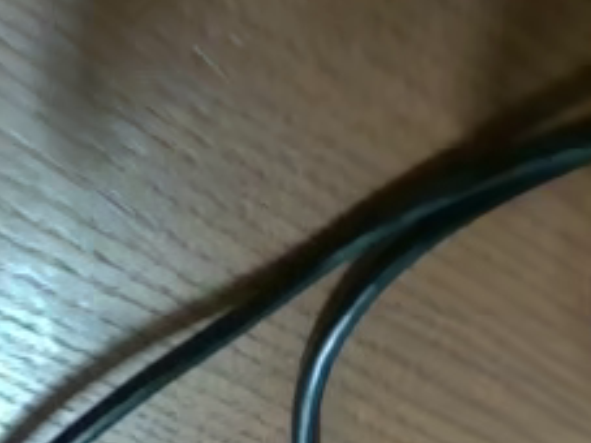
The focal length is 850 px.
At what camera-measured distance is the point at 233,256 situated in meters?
0.14

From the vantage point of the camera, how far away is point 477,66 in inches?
5.12

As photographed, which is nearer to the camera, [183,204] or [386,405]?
[183,204]

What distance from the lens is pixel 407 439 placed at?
15.9 cm

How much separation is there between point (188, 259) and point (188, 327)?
0.042 ft

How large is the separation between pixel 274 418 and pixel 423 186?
0.163 ft

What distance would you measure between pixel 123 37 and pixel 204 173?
0.078 feet

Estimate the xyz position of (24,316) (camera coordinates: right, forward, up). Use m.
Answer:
(-0.045, 0.135, -0.016)

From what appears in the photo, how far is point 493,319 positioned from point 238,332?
0.144 ft

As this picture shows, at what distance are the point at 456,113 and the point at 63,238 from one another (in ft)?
0.21

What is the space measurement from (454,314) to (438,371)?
1.2cm

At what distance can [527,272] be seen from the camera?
147mm

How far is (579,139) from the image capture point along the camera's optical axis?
136 mm

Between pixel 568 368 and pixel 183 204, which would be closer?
pixel 183 204

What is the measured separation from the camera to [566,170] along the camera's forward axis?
138 millimetres

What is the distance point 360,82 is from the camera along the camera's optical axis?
0.13 m

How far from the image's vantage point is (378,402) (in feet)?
0.51

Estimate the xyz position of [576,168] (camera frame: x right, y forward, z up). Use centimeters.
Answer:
(4.3, 13.8, 0.8)

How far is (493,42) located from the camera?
129mm

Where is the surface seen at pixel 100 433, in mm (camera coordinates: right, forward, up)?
(-35, 147, -38)
